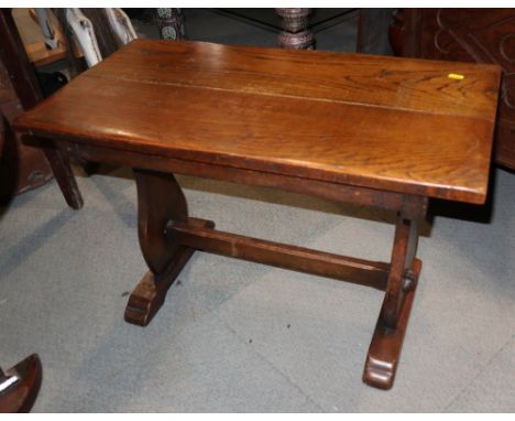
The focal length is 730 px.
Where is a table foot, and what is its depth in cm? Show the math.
Position in the image: (389, 342)
Edges: (373, 386), (419, 260)
Span in pixels = √((419 − 373)² + (386 − 260)²) = 134 px
Actual span ≈ 26.8 cm
Depth = focal length × actual span / span in pixels = 730 × 26.8 / 134 = 146.0 cm
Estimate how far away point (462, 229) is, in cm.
180.4
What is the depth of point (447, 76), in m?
1.358
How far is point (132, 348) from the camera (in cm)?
156.9
